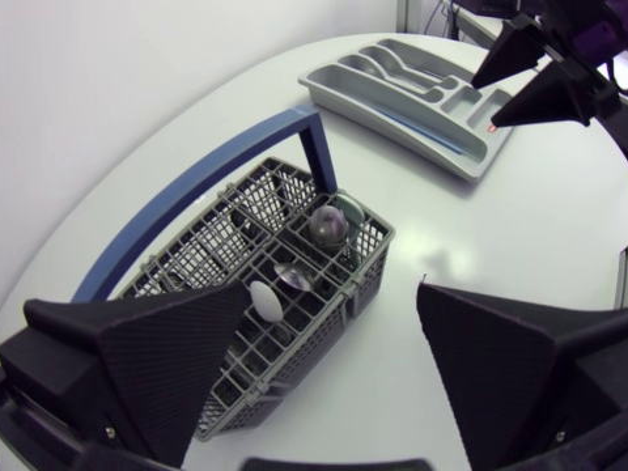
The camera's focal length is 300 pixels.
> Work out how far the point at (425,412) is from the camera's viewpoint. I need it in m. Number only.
0.246
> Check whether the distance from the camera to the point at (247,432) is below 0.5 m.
Yes.
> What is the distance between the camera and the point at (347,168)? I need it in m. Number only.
0.428
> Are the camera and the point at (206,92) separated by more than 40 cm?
Yes.
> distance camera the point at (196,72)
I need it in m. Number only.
0.571
